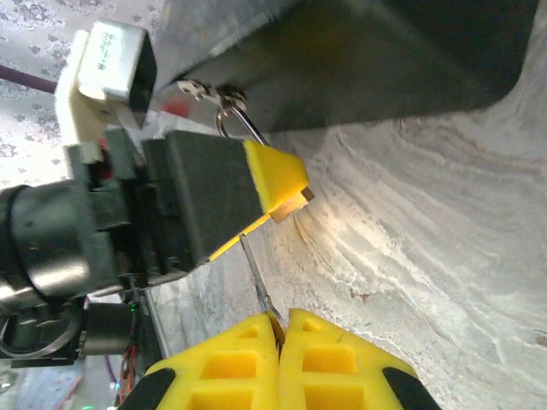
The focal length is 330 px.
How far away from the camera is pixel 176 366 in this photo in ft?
0.213

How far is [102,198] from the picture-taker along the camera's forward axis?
0.400 ft

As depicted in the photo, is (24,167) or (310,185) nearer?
(310,185)

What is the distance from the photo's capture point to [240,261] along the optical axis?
0.254m

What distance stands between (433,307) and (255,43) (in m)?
0.117

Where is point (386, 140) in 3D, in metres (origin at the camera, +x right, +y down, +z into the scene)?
(0.054, -0.031, 0.160)

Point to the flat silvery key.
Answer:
(256, 278)

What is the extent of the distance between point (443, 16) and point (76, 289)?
0.168 meters

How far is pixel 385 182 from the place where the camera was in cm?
15.5

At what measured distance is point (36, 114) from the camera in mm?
570

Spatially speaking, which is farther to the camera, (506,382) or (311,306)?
(311,306)

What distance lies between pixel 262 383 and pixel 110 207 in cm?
9.1

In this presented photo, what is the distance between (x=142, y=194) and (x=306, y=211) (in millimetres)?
96

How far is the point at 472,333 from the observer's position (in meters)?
0.112

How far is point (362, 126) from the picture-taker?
0.175 m

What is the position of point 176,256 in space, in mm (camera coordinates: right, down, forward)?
(-41, 22, 141)

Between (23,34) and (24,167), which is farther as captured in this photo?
(24,167)

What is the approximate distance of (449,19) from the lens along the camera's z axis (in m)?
0.093
